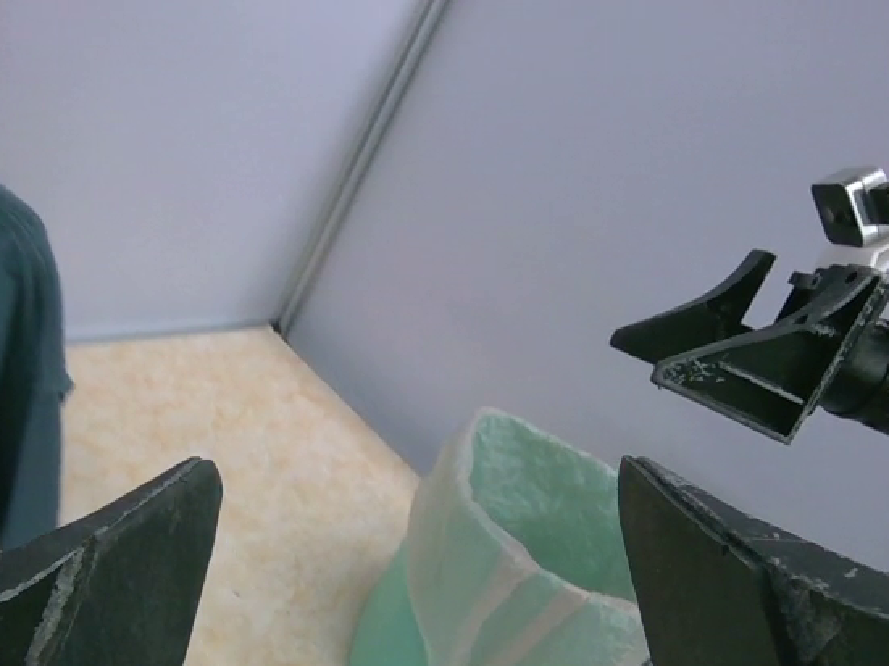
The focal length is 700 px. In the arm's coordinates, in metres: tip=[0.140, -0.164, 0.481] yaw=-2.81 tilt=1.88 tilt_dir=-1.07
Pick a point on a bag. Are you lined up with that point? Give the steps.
Bag: pixel (530, 582)
Going straight down, the gripper lands: below the picture
Offset right in the picture ≈ 0.210 m
Offset up in the picture ≈ 0.256 m
Picture right, in the arm's axes = (cos(yaw), sin(yaw)) = (cos(-2.81), sin(-2.81)) = (-0.946, -0.326)
Picture up, in the arm's axes = (-sin(yaw), cos(yaw)) = (0.326, -0.946)
Move = offset right * picture right + offset up * picture up = 0.210 * (-0.946, -0.326) + 0.256 * (0.326, -0.946) = (-0.115, -0.311) m
Target = tip + move = (0.140, -0.164) + (-0.115, -0.311) = (0.025, -0.475) m
Distance to move = sqrt((-0.115)^2 + (-0.311)^2) = 0.332 m
Lined up (within 0.02 m)? 0.332 >= 0.02, so no
